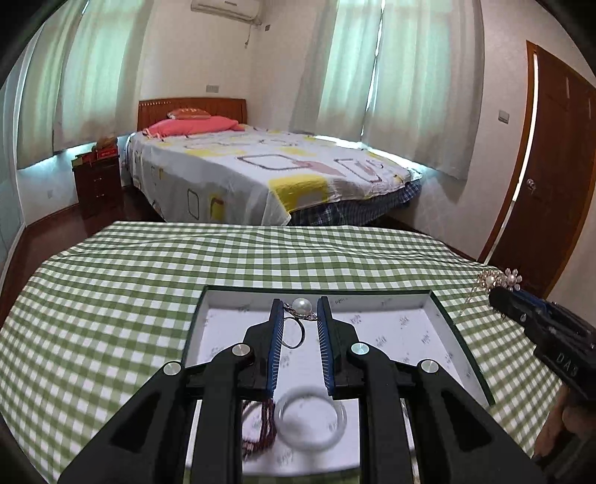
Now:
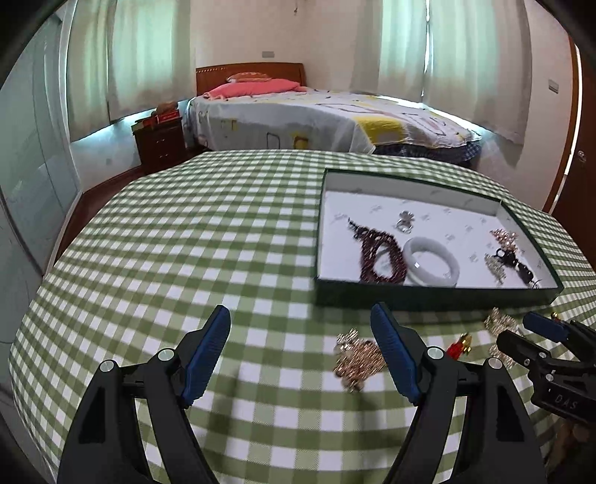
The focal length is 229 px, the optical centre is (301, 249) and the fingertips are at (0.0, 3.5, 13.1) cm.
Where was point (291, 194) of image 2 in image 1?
[177, 298]
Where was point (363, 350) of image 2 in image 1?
out of view
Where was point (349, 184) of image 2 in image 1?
[235, 300]
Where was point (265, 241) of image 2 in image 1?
[146, 363]
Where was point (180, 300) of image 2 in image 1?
[70, 404]
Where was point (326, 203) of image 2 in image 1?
[207, 327]
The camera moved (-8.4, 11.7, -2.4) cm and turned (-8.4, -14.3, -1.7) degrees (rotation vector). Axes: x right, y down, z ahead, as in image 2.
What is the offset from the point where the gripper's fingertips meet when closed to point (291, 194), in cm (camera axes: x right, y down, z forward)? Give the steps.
Same point in image 1: (177, 298)
Lens distortion: too large to triangulate
Depth by eye ~ 32.4 cm
Right of the camera = (x - centre x) * depth / focal length = (291 - 301) * 32.4 / 229 = -1.4 cm
Down from the camera = (y - centre y) * depth / focal length = (194 - 249) * 32.4 / 229 = -7.8 cm
Offset = (right, down, depth) - fingertips = (-1.4, -7.8, 32.4) - (0.0, 3.5, 13.1) = (-1.4, -11.3, 19.3) cm
Would closing now pinch that exact spot? no
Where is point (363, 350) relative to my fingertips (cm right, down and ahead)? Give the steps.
Same point in image 1: out of view, so can't triangulate
Depth by eye ~ 15.1 cm
Right of the camera ~ 4.6 cm
Down from the camera ~ 7.4 cm
Offset = (right, down, depth) - fingertips = (4.6, 7.4, 15.1) - (0.0, 3.5, 13.1) = (4.6, 3.9, 2.0) cm
Would closing now pinch that exact spot? no
